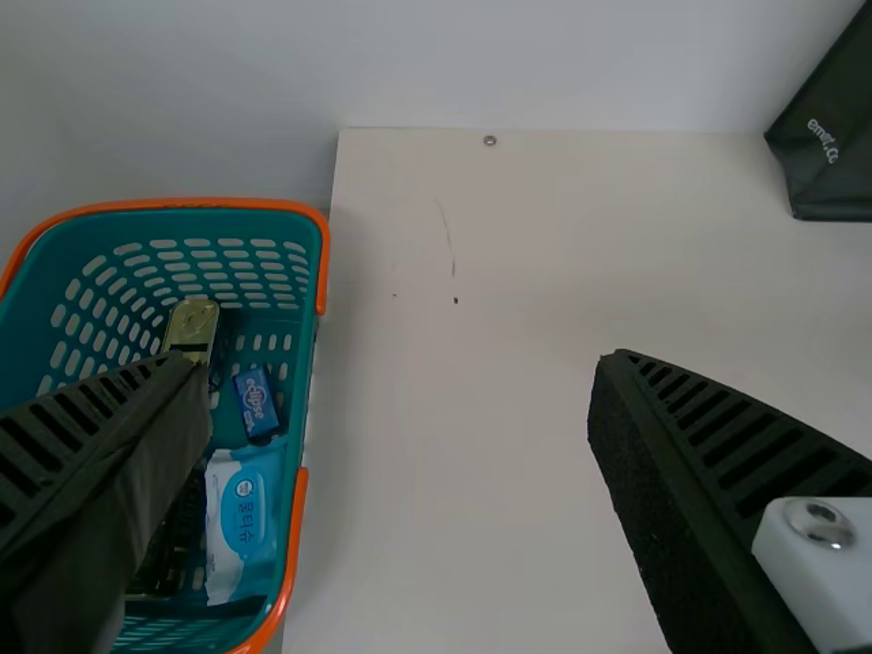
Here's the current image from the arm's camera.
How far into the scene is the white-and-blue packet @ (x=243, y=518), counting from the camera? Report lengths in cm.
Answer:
Roughly 48.9 cm.
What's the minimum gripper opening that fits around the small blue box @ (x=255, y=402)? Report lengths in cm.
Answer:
I'd estimate 3.7 cm.
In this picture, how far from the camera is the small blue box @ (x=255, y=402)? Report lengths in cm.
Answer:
The small blue box @ (x=255, y=402) sits about 57.2 cm away.
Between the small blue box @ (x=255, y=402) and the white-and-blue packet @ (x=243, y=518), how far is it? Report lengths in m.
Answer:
It's about 0.126 m.
